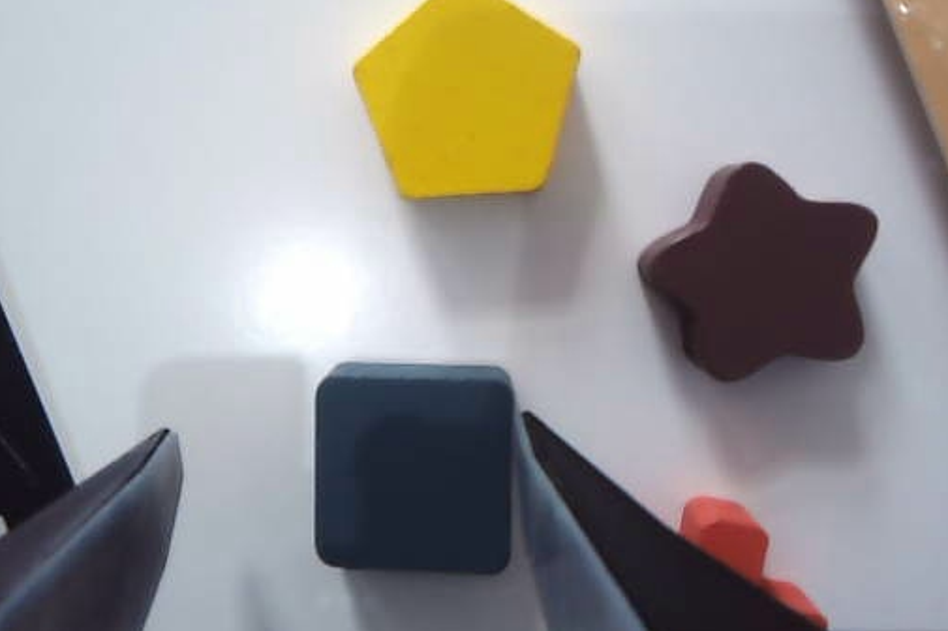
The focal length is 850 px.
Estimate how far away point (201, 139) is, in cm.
15.3
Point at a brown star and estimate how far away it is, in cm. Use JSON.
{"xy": [761, 269], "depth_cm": 13.1}
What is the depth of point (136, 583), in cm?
11.8
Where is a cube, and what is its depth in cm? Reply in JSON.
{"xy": [417, 468], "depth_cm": 13.9}
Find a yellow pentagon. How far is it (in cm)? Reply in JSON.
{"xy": [464, 89], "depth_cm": 13.3}
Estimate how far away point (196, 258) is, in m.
0.156
